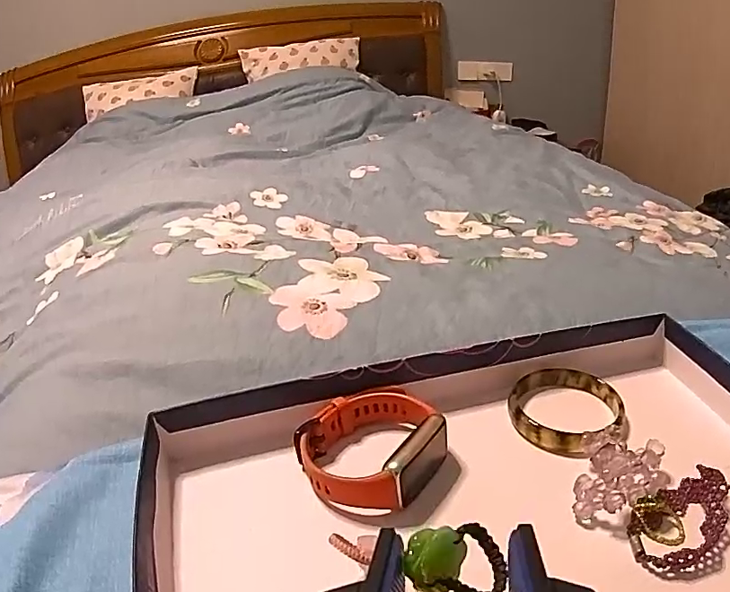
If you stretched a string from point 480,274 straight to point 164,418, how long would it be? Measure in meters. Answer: 0.42 meters
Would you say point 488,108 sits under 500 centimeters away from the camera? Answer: Yes
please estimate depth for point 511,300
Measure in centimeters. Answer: 53 centimeters
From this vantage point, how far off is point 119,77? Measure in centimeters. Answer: 185 centimeters
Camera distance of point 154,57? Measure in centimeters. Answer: 188 centimeters
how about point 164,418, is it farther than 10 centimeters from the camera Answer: Yes
